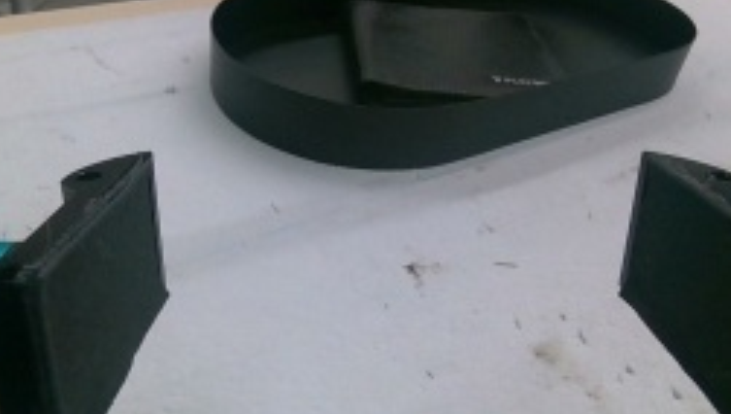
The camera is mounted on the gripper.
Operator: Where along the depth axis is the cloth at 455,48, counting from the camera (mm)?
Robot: It's 339 millimeters away.
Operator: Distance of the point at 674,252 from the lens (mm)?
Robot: Close to 97 millimeters.
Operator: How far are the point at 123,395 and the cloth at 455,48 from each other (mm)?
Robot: Around 245 millimeters.
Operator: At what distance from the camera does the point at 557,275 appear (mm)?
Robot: I'd estimate 231 millimeters.
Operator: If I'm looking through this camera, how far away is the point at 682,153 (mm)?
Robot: Somewhere near 323 millimeters.
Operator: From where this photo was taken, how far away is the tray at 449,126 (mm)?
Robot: 268 millimeters or so.
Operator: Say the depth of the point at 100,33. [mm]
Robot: About 341 millimeters from the camera.
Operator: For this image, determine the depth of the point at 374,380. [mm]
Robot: Estimated at 185 millimeters.
